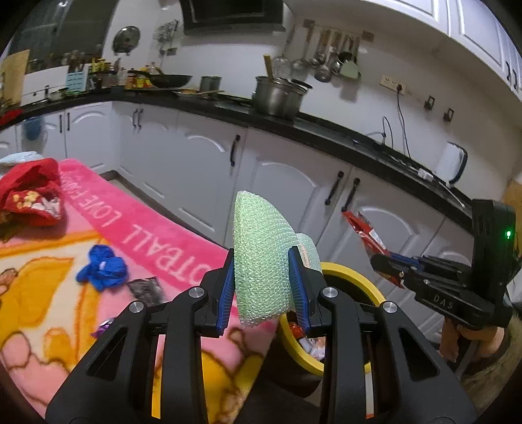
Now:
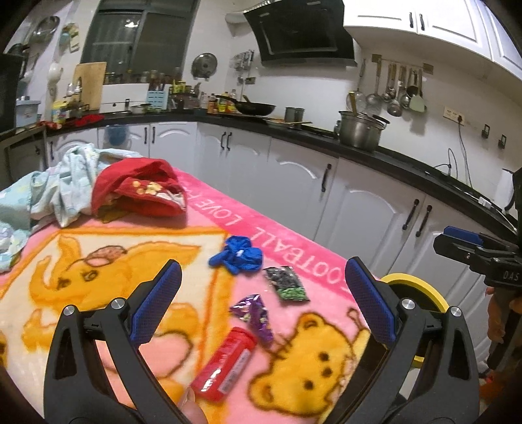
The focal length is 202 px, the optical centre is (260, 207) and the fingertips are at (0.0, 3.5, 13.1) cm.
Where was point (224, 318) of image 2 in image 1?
[91, 344]
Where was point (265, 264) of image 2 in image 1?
[132, 275]
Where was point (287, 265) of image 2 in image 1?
[155, 275]
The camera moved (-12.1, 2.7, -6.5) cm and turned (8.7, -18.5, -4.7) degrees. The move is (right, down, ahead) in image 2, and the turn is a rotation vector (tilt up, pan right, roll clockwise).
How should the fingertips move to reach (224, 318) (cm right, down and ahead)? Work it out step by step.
Same point in image 1: (91, 344)
Lens distortion: too large to triangulate
Depth ~ 22.8 cm
Right of the camera ~ -4.6 cm
Down from the camera ~ 14.3 cm
Offset = (right, down, depth) - fingertips = (-4.6, 14.3, 22.8) - (0.0, 3.5, 13.1) = (-4.6, 10.8, 9.7) cm
Between the fingers? no
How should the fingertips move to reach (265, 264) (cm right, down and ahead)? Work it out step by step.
Same point in image 1: (132, 275)
Lens distortion: too large to triangulate
Depth ~ 33.8 cm
Right of the camera ~ 0.8 cm
Down from the camera ~ 9.8 cm
Offset = (right, down, depth) - fingertips = (0.8, 9.8, 33.8) - (0.0, 3.5, 13.1) = (0.8, 6.3, 20.7) cm
Between the fingers? no
